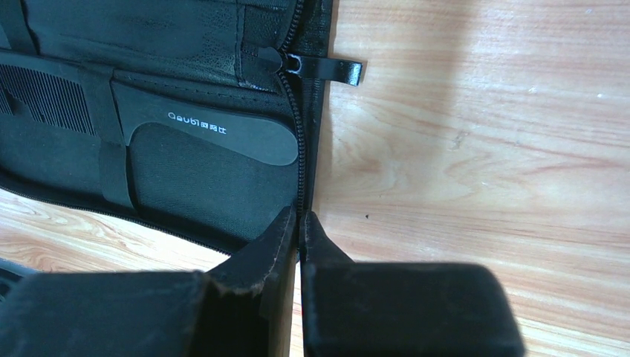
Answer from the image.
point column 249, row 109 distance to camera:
5.3 in
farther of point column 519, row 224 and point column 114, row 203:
point column 114, row 203
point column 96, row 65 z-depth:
5.9 in
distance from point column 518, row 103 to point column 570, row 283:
3.3 in
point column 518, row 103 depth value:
4.3 in
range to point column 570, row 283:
5.3 in
